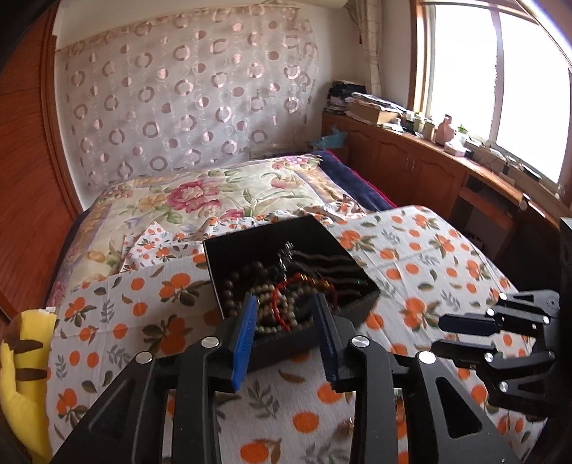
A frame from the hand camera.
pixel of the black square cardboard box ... (286, 229)
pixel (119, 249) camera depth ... 65.4 centimetres
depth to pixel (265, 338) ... 13.8 centimetres
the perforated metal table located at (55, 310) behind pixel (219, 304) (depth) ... not in view
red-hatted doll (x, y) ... red-hatted doll not found
